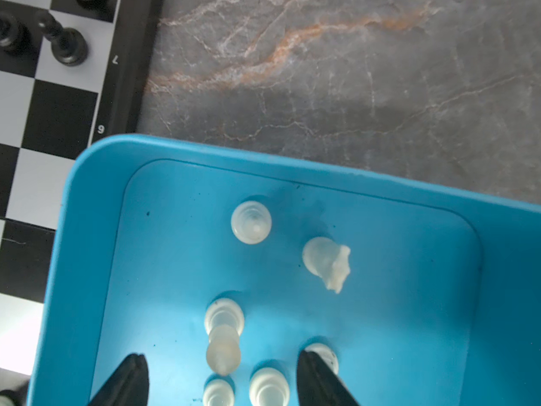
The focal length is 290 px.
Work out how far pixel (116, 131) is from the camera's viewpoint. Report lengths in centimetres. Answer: around 12.6 centimetres
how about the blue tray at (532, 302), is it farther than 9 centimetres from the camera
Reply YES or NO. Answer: YES
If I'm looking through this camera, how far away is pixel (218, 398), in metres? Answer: around 0.136 metres
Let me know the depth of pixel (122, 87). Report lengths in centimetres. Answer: around 12.6 centimetres
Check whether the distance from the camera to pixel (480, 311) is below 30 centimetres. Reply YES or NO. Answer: YES
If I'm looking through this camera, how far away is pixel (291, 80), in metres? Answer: around 0.155 metres
